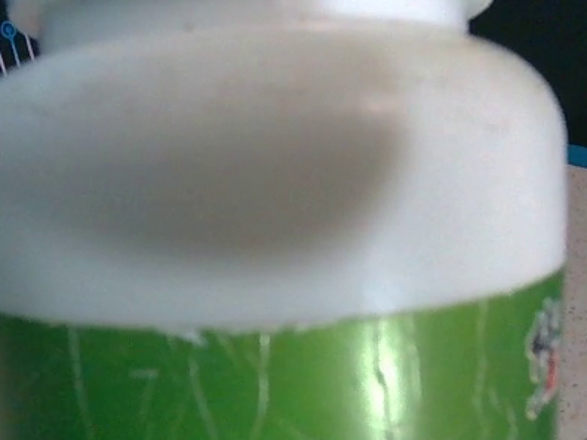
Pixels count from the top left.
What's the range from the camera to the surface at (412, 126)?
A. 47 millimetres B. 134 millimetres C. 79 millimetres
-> A
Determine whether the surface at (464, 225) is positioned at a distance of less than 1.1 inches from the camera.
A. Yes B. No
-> B
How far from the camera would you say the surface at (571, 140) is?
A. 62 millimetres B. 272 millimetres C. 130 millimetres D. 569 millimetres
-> D
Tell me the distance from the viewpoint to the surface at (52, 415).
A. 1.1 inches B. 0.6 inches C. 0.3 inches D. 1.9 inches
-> D
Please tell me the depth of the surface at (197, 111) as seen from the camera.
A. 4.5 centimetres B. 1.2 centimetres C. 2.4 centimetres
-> A
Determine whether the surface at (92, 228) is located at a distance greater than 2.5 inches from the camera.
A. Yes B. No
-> B
